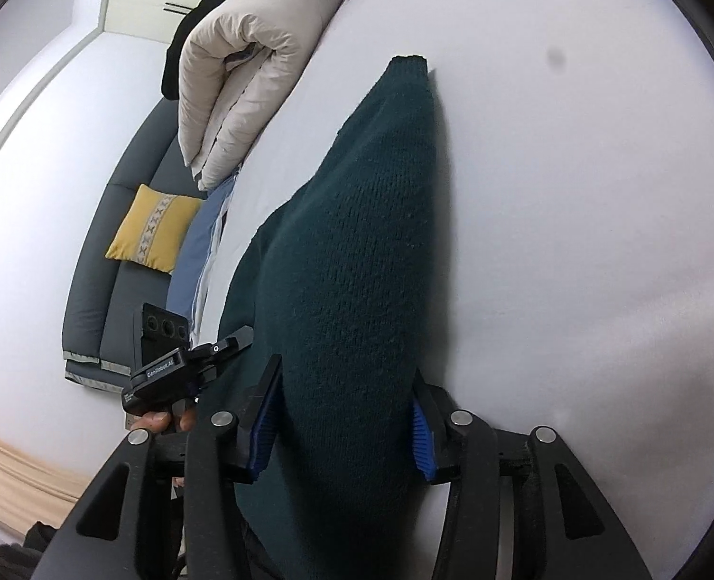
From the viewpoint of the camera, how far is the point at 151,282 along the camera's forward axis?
145.8 cm

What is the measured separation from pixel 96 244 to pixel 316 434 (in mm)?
2032

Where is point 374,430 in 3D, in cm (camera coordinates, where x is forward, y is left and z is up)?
(9.8, -0.7, -5.1)

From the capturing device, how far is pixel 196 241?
123.3 cm

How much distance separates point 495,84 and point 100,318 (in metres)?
2.00

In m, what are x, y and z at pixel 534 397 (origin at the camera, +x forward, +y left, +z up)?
(0.078, -0.058, -0.034)

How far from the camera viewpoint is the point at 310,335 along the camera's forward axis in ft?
0.34

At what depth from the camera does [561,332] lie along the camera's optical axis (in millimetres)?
76

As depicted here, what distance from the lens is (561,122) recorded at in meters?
0.08

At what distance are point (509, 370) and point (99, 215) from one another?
217.7 cm

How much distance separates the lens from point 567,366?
7.2cm

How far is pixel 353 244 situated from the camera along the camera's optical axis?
0.10 metres

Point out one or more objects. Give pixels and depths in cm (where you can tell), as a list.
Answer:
- yellow cushion [153,228]: 136.3 cm
- grey sofa [98,277]: 127.5 cm
- beige folded duvet [236,78]
- sweater [364,249]: 10.4 cm
- blue cloth [198,254]: 121.6 cm

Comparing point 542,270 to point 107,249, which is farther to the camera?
point 107,249

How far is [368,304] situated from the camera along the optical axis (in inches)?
3.99

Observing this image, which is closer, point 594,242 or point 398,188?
point 594,242

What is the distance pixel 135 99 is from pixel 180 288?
185.2 cm

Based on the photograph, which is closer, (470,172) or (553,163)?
(553,163)
